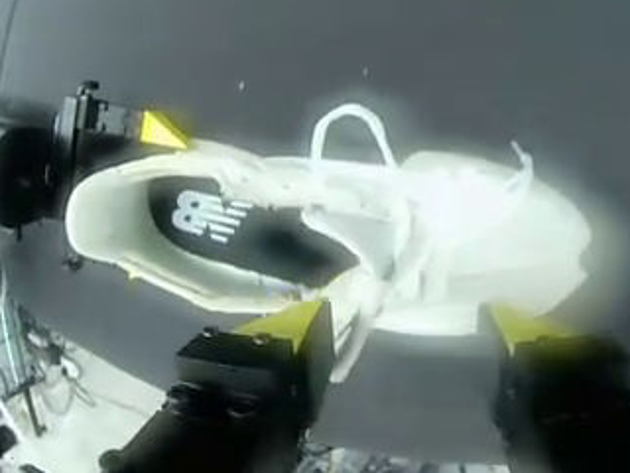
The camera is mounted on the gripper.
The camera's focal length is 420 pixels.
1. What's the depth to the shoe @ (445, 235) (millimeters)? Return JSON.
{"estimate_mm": 186}
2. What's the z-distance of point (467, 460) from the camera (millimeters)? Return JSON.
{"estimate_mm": 280}
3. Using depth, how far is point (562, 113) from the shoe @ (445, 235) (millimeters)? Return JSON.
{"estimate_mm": 122}
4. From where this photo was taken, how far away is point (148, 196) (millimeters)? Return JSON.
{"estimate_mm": 274}
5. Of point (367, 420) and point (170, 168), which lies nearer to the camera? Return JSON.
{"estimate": "point (170, 168)"}
